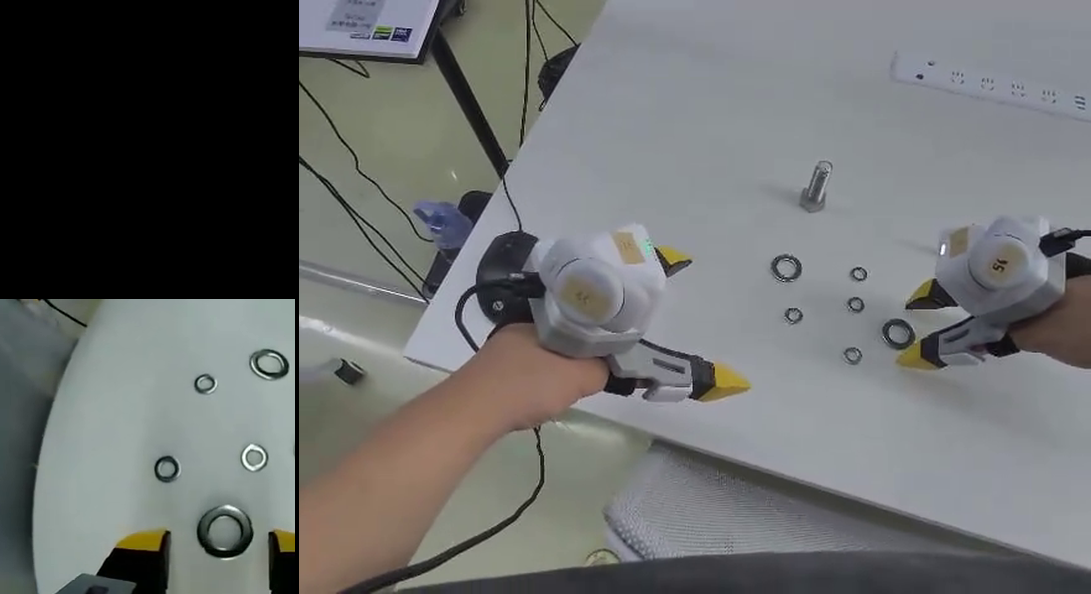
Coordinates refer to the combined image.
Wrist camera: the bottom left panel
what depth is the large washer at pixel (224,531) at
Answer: ~12.4 centimeters
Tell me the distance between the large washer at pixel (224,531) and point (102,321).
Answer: ~28.5 centimeters
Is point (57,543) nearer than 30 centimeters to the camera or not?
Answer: yes
